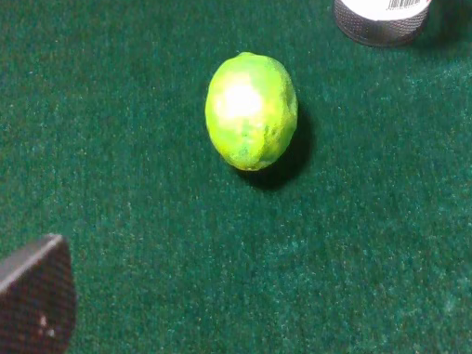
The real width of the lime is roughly 2.4 inches.
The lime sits 14.2 inches from the camera.
